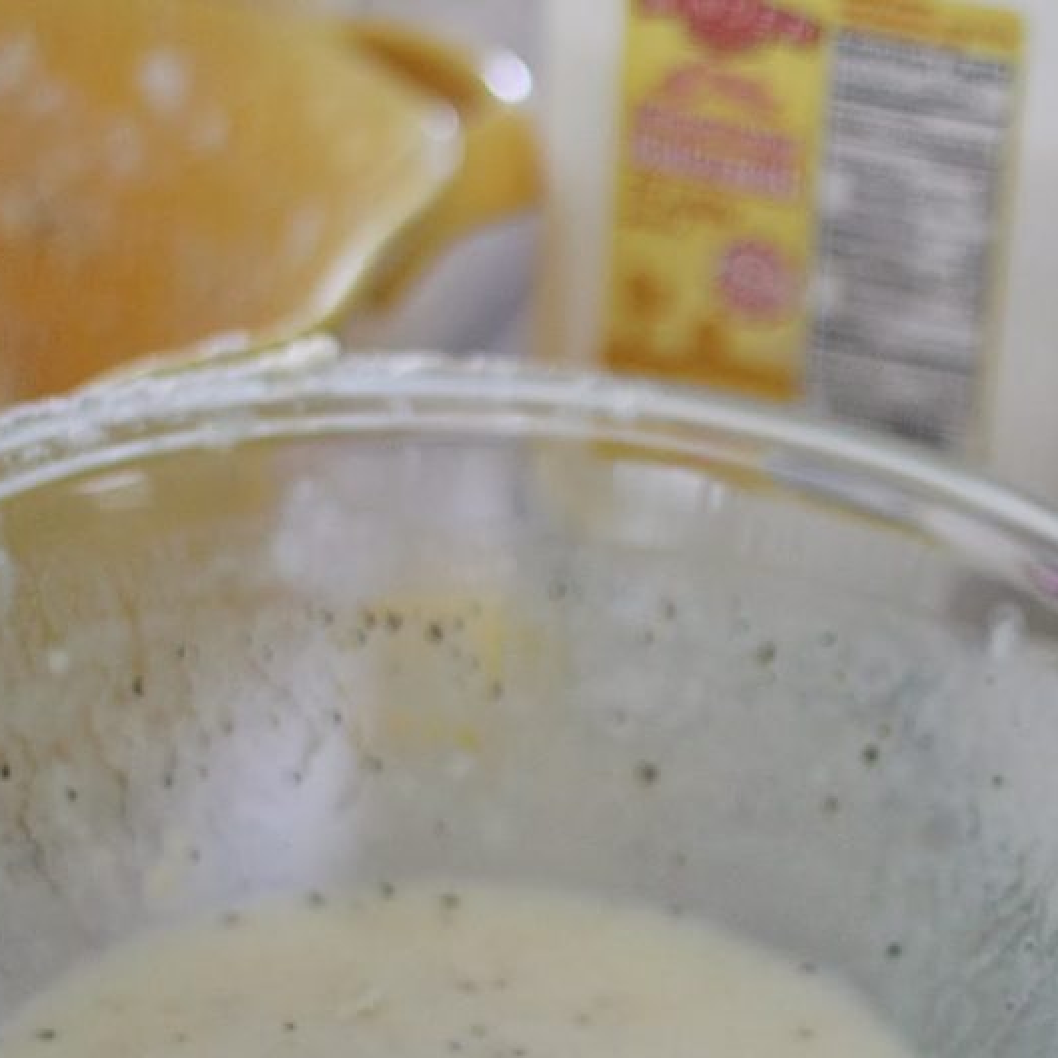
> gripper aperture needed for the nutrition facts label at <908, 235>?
About 3 centimetres
